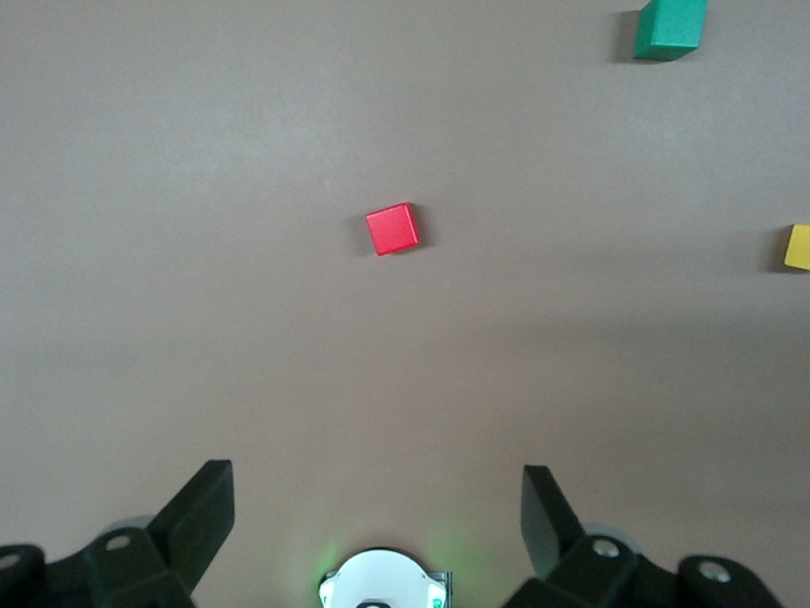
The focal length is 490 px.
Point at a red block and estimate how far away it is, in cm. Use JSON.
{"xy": [392, 227], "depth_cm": 56.4}
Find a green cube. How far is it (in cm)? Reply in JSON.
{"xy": [671, 24], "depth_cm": 49.6}
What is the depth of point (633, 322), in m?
0.62
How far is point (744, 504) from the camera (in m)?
0.68
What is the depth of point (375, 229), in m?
0.57
